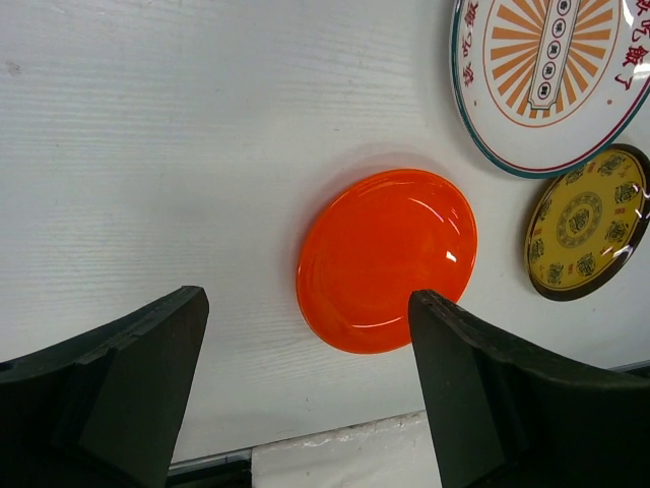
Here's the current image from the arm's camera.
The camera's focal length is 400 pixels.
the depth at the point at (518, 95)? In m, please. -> I'd say 0.292 m.
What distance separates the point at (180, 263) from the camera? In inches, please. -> 10.2 in or so.
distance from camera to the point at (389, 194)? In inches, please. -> 10.9 in from the camera.
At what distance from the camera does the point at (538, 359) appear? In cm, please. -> Somewhere near 7.9 cm.
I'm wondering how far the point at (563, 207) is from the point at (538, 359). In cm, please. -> They're about 32.8 cm apart.
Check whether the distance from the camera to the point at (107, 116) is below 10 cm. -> no
